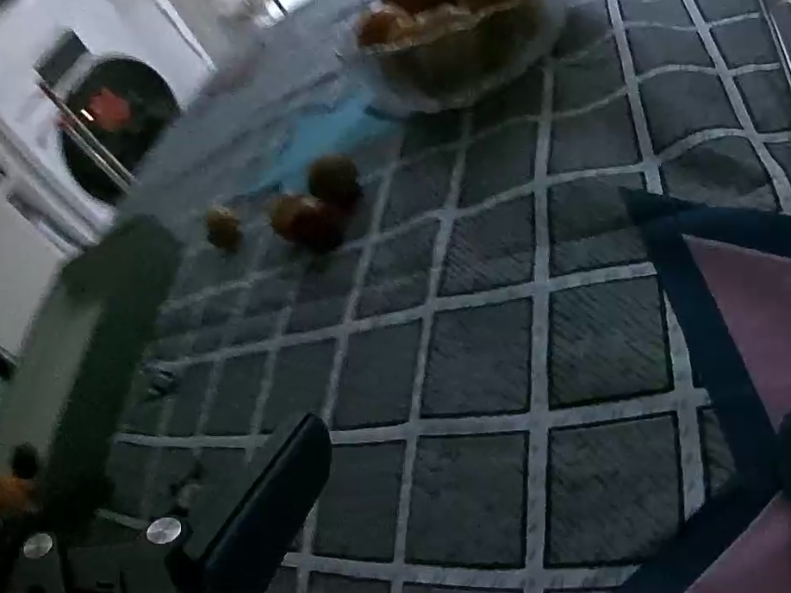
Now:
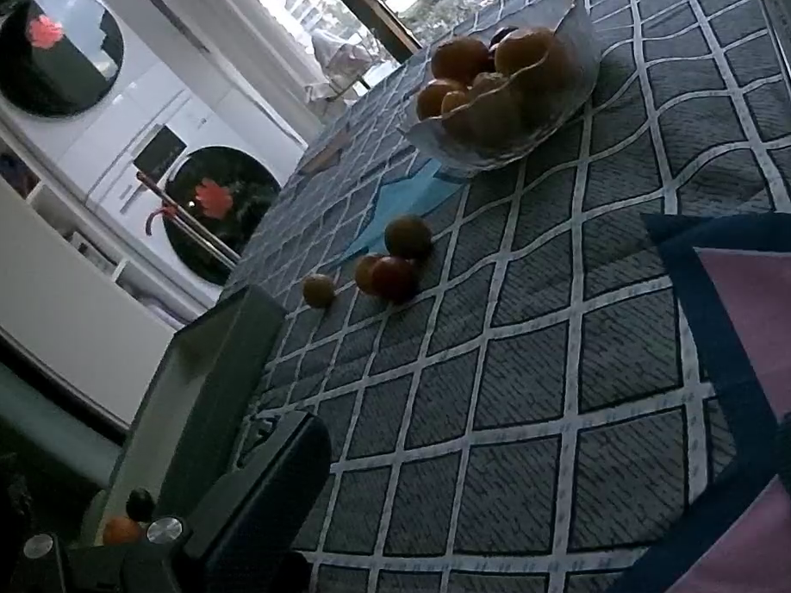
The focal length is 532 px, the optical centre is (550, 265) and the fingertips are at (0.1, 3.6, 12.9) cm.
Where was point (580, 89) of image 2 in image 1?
[544, 39]
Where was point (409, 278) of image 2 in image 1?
[333, 225]
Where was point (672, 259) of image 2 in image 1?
[656, 244]
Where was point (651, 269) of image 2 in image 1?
[632, 252]
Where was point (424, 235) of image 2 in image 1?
[352, 178]
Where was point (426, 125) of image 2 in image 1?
[373, 55]
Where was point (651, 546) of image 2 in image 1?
[643, 564]
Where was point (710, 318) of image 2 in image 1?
[702, 317]
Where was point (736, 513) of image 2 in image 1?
[735, 532]
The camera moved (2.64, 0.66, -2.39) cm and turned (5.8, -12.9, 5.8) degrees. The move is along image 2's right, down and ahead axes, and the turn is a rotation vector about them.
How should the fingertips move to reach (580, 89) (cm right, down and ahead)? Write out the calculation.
Match in image 1: (544, 39)
Lens distortion: small
Corrected for the turn = (544, 39) rotated by (-5.8, 12.9, -5.8) degrees = (643, 93)
Disparity in x = 643 - 580 = 63 px
Pixels from centre = 643 - 550 = 93 px
Depth = (focal length * move right - pixels from centre * move ahead) / disparity = (532 * 2.64 - 93 * (-2.39)) / 63 = (1404.48 - (-222.27)) / 63 = 1626.75 / 63 = 25.8 cm
Right of the camera ~ 1.5 cm
Down from the camera ~ -8.9 cm
Offset = (right, down, depth) - fingertips = (1.5, -8.9, 25.8) - (0.1, 3.6, 12.9) = (1.4, -12.5, 12.9) cm
Is that point where the fingertips would close? no
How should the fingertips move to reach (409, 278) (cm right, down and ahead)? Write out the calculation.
Match in image 1: (333, 225)
Lens distortion: too large to triangulate
Estimated depth ~ 26.1 cm
Right of the camera ~ -7.1 cm
Down from the camera ~ 0.6 cm
Offset = (right, down, depth) - fingertips = (-7.1, 0.6, 26.1) - (0.1, 3.6, 12.9) = (-7.2, -3.0, 13.2) cm
Is that point where the fingertips would close? no
